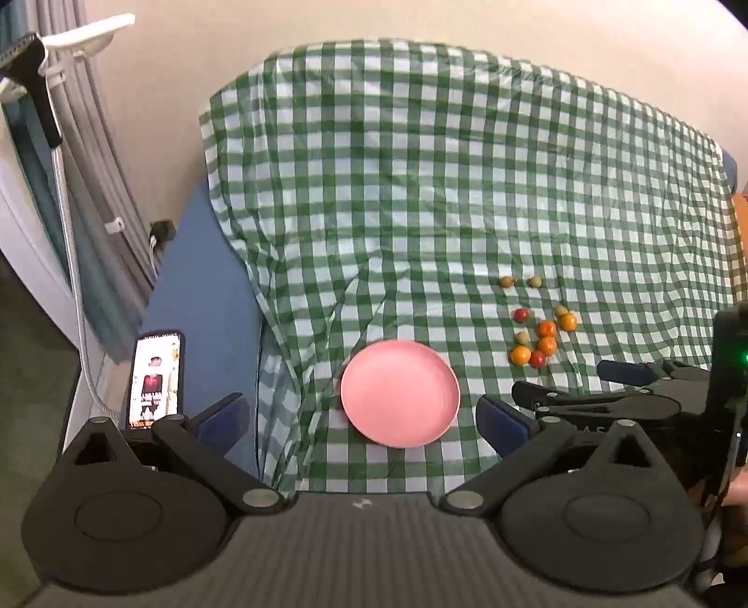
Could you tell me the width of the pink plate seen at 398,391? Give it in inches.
7.8
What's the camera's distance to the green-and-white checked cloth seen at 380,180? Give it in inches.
28.0
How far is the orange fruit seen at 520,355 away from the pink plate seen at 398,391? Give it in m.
0.246
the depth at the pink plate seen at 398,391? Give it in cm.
57.4
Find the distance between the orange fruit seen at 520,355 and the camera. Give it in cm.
60.7
